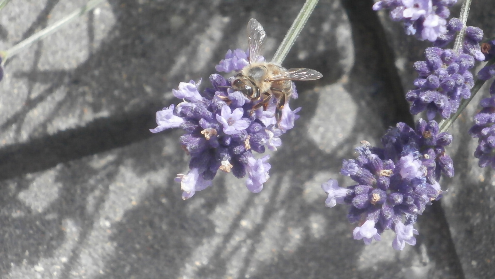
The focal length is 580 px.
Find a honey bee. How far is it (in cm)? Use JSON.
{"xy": [267, 75], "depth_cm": 8.9}
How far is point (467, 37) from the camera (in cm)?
8.8
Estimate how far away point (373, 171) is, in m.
0.09
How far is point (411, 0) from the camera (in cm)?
8.1
